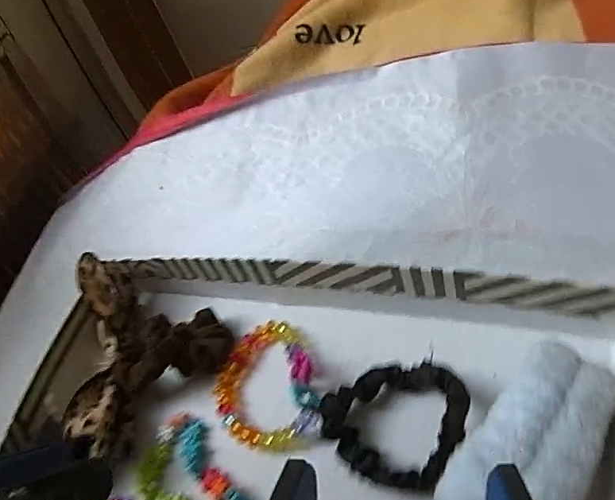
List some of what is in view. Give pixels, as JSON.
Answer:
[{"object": "white lace cloth", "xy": [578, 188]}]

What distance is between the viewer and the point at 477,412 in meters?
0.194

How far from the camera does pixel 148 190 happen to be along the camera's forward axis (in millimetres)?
373

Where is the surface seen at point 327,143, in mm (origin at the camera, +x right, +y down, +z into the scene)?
(11, -69, 310)

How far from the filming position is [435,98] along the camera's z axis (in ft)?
0.927

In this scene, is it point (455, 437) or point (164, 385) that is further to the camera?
point (164, 385)

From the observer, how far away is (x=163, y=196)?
362 millimetres

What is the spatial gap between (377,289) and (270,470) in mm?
102

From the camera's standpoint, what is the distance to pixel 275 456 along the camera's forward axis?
216 millimetres

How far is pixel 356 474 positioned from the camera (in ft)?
0.636

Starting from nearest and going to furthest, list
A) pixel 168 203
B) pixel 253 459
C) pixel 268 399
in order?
pixel 253 459 → pixel 268 399 → pixel 168 203

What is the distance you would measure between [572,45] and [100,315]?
0.337 metres

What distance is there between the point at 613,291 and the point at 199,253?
24.9cm

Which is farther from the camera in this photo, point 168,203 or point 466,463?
point 168,203

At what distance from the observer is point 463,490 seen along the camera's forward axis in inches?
5.67

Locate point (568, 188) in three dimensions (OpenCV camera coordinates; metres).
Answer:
(0.135, -0.038, 0.231)

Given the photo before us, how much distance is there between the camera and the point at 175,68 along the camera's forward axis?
739 millimetres

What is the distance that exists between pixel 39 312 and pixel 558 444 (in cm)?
40.9
